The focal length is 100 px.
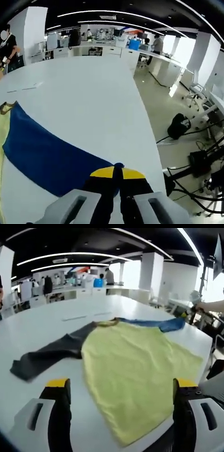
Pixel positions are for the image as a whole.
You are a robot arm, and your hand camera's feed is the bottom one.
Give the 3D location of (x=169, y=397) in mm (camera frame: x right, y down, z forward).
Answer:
(119, 126, 160)

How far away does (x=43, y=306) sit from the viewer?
2.439 ft

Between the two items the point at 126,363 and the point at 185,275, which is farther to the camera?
the point at 185,275

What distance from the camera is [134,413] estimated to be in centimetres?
14.2

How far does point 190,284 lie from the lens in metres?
2.831

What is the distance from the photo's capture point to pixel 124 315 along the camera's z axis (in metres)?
0.568

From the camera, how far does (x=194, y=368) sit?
0.220 m

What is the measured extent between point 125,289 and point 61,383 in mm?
3240

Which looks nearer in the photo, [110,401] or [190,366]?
[110,401]

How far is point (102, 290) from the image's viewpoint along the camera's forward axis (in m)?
2.349

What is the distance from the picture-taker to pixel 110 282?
4140mm

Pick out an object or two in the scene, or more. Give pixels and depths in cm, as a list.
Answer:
- dark grey sleeve (53, 352): 25.3 cm
- white table (51, 320): 46.8 cm
- blue sleeve (154, 323): 47.6 cm

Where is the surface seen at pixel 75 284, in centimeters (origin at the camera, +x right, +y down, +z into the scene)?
(-205.7, -296.4, 452.3)

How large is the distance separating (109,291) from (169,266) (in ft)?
11.356

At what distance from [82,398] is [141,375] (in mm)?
143

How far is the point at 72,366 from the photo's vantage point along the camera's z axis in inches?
9.28

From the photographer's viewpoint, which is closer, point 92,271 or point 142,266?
point 142,266

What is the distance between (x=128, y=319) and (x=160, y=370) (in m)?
0.324
